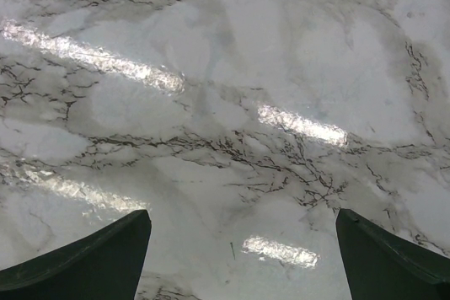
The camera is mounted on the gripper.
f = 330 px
- Measure the gap from the fingertips to the bare marble. Use inches. Number only.
= 4.1
